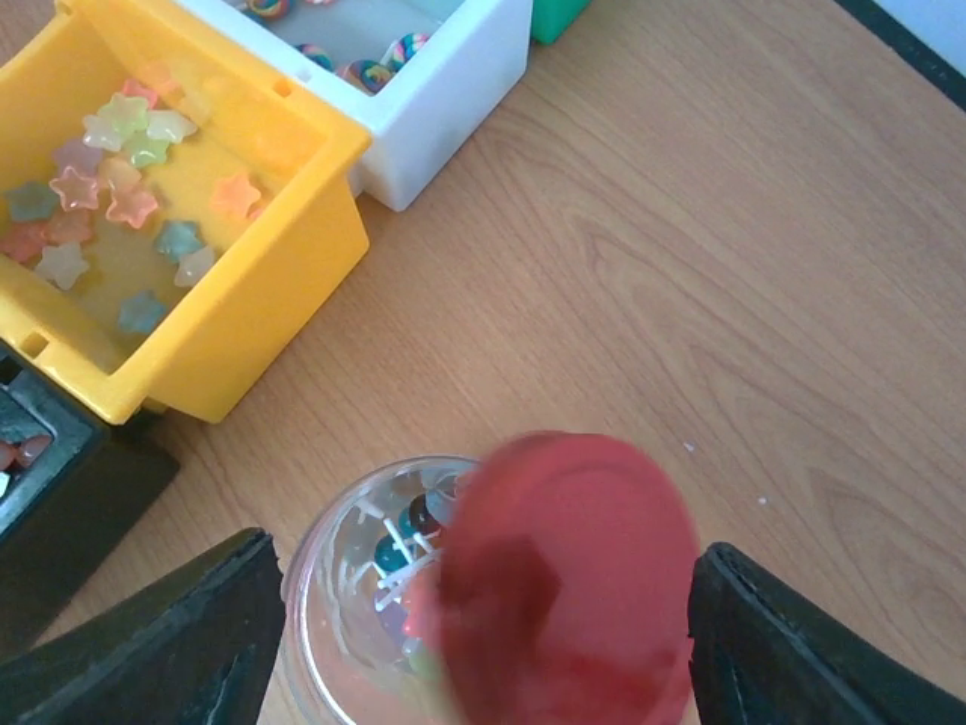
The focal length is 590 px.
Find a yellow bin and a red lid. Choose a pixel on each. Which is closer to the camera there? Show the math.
Yellow bin: at (283, 260), depth ≈ 20.4 cm
Red lid: at (571, 552), depth ≈ 10.6 cm
Compare the depths: 10.6 < 20.4
Closer to the camera: red lid
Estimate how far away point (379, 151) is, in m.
0.219
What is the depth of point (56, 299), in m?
0.230
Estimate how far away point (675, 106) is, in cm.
29.2
